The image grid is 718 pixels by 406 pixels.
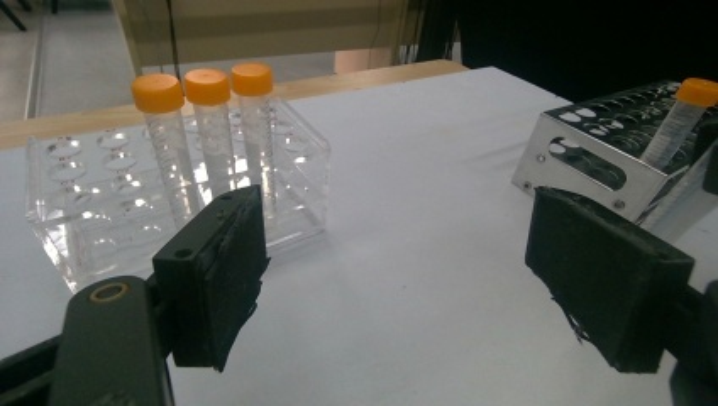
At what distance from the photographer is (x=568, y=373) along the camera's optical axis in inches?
8.15

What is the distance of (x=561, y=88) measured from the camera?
112.2 centimetres

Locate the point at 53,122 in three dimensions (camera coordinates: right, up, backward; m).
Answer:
(-0.328, 0.087, -0.391)

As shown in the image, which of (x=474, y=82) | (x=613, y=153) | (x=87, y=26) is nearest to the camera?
(x=613, y=153)

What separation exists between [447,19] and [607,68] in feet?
2.174

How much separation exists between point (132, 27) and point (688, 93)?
1.524 metres

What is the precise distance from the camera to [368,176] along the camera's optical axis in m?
0.338

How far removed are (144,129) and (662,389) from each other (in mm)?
343

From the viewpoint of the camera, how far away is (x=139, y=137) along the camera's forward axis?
0.740 feet

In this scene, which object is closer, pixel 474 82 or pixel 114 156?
pixel 114 156

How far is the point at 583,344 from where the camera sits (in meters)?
0.223

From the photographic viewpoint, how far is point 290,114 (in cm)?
25.7

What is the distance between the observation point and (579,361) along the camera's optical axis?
21.4 cm

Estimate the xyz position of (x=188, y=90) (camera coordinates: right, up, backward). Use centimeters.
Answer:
(-8.1, 5.4, -17.5)

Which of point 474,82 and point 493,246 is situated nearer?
point 493,246

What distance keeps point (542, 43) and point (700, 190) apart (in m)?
1.175

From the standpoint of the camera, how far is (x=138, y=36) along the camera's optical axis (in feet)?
4.196
